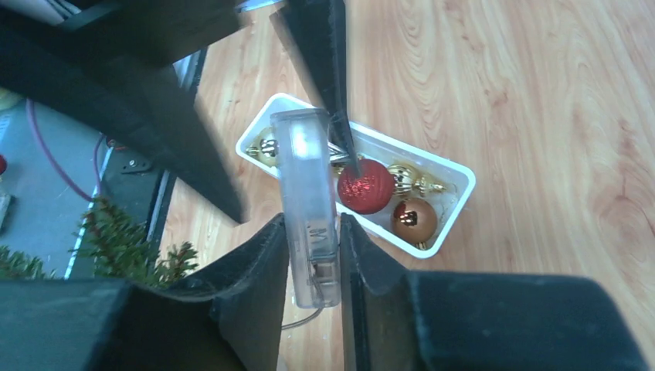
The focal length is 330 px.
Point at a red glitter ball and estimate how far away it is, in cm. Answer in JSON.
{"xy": [364, 192], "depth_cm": 32.5}
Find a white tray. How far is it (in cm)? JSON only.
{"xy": [378, 147], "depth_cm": 37.5}
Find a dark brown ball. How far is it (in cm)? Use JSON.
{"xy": [415, 220], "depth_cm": 32.9}
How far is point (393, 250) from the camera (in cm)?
36.7
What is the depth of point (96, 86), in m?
0.094
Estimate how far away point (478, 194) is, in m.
0.363
